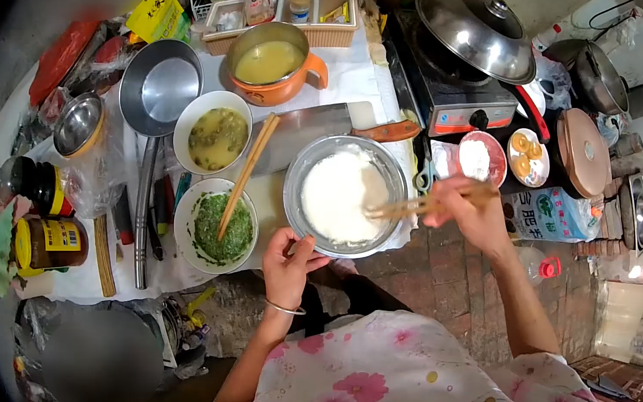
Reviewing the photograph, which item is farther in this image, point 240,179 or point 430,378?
point 240,179

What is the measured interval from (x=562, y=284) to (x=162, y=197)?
2.432 m

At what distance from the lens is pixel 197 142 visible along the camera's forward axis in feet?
1.350

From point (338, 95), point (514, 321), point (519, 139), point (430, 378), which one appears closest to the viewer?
point (430, 378)

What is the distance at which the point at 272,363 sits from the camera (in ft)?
0.903

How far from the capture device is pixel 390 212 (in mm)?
409

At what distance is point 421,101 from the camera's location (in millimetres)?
554

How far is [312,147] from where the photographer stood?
0.394 m

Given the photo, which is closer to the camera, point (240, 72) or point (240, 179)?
point (240, 179)

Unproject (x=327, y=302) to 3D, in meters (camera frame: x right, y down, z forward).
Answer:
(0.018, 0.485, 1.220)

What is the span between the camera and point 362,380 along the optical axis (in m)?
0.265

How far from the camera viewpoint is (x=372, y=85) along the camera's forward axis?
0.474 m

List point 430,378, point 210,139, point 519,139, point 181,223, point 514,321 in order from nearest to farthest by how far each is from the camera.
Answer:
point 430,378
point 514,321
point 181,223
point 210,139
point 519,139

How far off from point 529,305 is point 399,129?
345mm

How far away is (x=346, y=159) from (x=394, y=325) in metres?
0.265

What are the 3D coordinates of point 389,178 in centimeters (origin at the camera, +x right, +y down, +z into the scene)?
(10.9, -3.6, 41.8)

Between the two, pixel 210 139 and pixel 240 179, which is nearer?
pixel 240 179

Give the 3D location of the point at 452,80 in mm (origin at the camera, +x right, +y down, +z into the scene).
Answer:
(290, -283, 516)

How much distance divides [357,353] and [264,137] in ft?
0.998

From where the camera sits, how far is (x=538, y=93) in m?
0.626

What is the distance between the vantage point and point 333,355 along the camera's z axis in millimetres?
310

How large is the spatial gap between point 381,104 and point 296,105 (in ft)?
0.526

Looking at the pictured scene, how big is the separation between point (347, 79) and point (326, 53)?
77 mm
